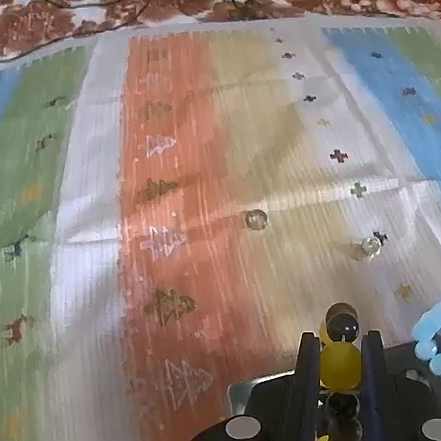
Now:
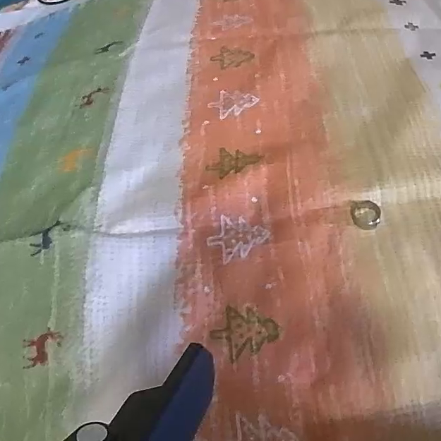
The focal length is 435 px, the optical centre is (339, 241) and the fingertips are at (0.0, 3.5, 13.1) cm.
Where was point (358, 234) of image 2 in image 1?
[251, 234]
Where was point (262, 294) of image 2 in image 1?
[181, 280]
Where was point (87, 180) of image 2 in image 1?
[46, 206]
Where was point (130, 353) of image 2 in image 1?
[86, 327]
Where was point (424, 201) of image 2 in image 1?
[300, 207]
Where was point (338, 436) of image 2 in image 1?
[241, 372]
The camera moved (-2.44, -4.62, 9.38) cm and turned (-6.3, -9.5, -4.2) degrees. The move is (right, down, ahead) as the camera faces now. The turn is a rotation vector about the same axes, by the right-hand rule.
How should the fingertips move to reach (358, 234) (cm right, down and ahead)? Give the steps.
In image 1: (251, 234)
Lens distortion: small
With the camera's turn undone = (251, 234) rotated by (6.3, 9.5, 4.2) degrees = (326, 183)
Shift in y = 183 - 234 = -51 px
Pixels from centre = 183 - 241 = -58 px
Depth = (focal length * move down - pixels from centre * move ahead) / shift = (435 * (-4.62) - (-58) * 9.38) / (-51) = (-2009.7 - (-544.04)) / (-51) = -1465.66 / (-51) = 28.7 cm
Right of the camera = (x - centre x) * depth / focal length = (358 - 339) * 28.7 / 435 = 1.3 cm
Down from the camera = (y - centre y) * depth / focal length = (234 - 241) * 28.7 / 435 = -0.5 cm
From the fingertips = (right, down, depth) - fingertips = (1.3, -0.5, 28.7) - (0.0, 3.5, 13.1) = (1.3, -4.0, 15.6) cm
Between the fingers? no
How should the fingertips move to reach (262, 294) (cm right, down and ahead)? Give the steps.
In image 1: (181, 280)
Lens distortion: small
With the camera's turn undone = (181, 280) rotated by (6.3, 9.5, 4.2) degrees = (258, 223)
Shift in y = 223 - 294 = -71 px
Pixels from centre = 223 - 241 = -18 px
Depth = (focal length * move down - pixels from centre * move ahead) / shift = (435 * (-4.62) - (-18) * 9.38) / (-71) = (-2009.7 - (-168.84)) / (-71) = -1840.86 / (-71) = 25.9 cm
Right of the camera = (x - centre x) * depth / focal length = (262 - 339) * 25.9 / 435 = -4.6 cm
Down from the camera = (y - centre y) * depth / focal length = (294 - 241) * 25.9 / 435 = 3.2 cm
From the fingertips = (right, down, depth) - fingertips = (-4.6, 3.2, 25.9) - (0.0, 3.5, 13.1) = (-4.6, -0.3, 12.8) cm
Between the fingers? no
